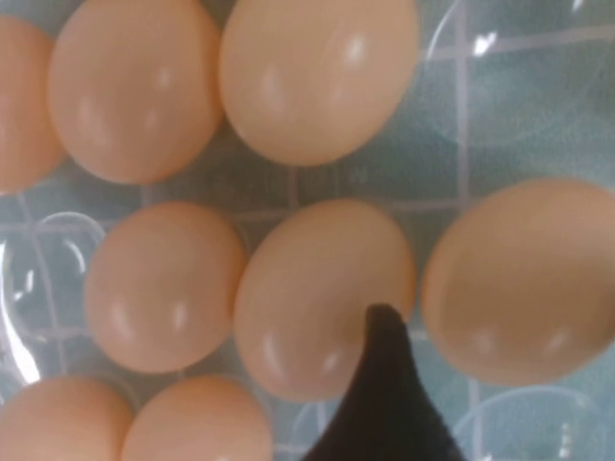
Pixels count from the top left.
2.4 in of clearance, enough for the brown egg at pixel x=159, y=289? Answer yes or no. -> yes
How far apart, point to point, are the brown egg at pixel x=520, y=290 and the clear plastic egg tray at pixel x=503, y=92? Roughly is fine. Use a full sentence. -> Measured point to point, the brown egg at pixel x=520, y=290 and the clear plastic egg tray at pixel x=503, y=92 are 2 in apart.
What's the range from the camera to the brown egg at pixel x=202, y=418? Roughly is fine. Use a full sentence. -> The camera is separated from the brown egg at pixel x=202, y=418 by 6 in.
